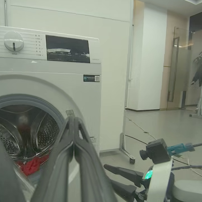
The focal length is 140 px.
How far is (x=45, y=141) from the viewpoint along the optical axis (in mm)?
467

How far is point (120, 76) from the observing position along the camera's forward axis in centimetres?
118.7

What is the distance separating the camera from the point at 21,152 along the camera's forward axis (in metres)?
0.449

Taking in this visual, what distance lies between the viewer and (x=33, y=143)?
0.464 m

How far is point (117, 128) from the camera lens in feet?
4.189

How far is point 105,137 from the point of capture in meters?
1.234

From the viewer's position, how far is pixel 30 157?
0.465 m
